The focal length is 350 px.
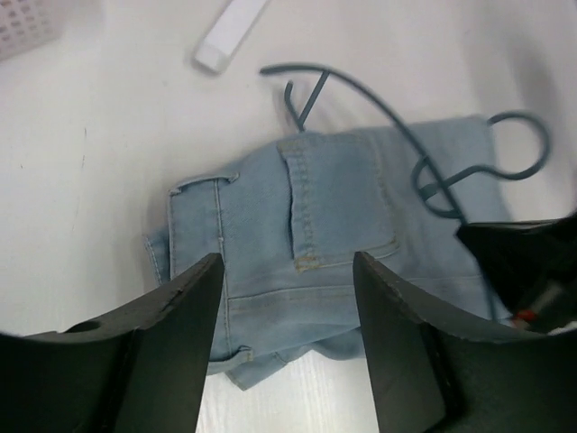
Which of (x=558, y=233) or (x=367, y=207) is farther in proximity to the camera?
(x=367, y=207)

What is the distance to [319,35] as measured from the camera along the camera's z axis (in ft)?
1.382

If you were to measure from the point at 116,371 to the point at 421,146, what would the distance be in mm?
409

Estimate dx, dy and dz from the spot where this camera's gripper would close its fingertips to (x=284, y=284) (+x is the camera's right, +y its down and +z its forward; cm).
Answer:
(-0.4, 4.5, 16.3)

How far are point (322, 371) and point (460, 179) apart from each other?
263 millimetres

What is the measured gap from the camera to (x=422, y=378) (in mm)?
72

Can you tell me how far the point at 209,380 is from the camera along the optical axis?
11.41 inches

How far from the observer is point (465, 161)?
0.425 m

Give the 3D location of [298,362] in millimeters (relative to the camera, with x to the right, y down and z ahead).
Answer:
(7, 135, 317)

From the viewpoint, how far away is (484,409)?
2.16 inches

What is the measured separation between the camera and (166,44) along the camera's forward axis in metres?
0.353

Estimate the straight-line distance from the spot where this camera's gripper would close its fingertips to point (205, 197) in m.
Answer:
0.181

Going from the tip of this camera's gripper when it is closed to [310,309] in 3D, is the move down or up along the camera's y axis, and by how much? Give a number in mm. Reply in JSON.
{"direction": "down", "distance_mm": 68}

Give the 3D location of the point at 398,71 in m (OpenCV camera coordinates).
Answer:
(0.136, -0.181, 0.445)

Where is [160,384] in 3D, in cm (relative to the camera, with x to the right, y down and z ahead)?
(-3.0, 3.9, 8.0)

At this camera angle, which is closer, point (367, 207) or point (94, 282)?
point (94, 282)

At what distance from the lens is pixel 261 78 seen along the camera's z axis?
37.8cm

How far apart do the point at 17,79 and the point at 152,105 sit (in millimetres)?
110

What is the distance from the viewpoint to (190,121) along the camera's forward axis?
1.118 feet

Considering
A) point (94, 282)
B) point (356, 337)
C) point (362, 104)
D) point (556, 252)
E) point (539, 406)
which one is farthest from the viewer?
point (362, 104)

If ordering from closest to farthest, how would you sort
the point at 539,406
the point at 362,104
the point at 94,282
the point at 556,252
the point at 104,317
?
the point at 539,406, the point at 104,317, the point at 556,252, the point at 94,282, the point at 362,104

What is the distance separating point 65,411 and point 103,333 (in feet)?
0.057

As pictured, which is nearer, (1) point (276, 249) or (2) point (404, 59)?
(1) point (276, 249)

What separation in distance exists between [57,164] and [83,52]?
0.113 m

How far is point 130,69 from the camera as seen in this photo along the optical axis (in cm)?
33.4

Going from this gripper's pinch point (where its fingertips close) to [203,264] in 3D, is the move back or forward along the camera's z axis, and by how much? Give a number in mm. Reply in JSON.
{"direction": "back", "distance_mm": 23}

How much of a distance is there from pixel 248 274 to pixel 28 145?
21.3 cm
